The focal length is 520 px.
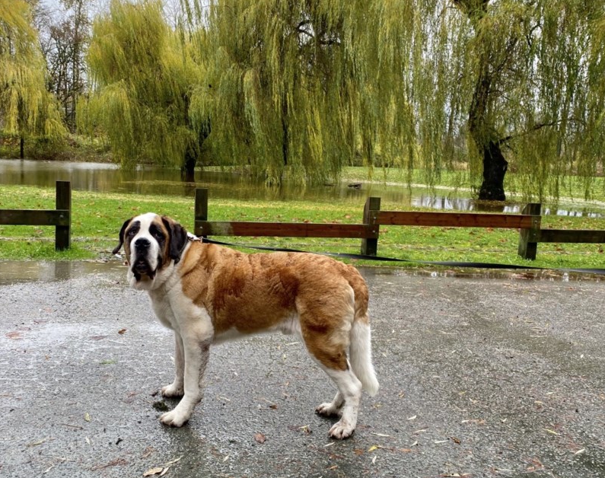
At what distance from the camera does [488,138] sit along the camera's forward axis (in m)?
13.8

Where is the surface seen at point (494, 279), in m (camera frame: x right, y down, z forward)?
(3.08, 0.65, 8.48)

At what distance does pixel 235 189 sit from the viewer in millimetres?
22884

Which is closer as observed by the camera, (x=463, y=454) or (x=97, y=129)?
(x=463, y=454)

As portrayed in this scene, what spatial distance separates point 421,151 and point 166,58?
1582cm

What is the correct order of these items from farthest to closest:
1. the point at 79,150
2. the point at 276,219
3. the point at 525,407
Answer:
the point at 79,150 → the point at 276,219 → the point at 525,407

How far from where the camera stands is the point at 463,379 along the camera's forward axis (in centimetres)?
446

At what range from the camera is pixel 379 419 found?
3696 millimetres

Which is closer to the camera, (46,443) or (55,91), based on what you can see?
(46,443)

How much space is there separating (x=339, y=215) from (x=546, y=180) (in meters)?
5.48

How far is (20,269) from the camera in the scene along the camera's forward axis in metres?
7.29

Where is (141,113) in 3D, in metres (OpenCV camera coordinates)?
(-7.59, -5.89, 24.16)

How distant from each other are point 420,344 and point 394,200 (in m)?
16.8

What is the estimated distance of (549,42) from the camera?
11.9m

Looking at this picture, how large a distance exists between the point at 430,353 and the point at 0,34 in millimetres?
33579

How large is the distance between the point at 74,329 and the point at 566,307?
19.7 feet

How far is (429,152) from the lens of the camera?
45.5ft

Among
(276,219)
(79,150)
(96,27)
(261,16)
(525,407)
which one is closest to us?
(525,407)

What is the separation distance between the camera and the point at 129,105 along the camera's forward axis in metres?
23.3

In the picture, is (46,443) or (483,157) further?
(483,157)

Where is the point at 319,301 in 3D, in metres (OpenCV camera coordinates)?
(0.10, 0.39, 3.28)

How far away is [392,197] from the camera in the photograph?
75.8ft

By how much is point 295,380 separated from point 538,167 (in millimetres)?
11344
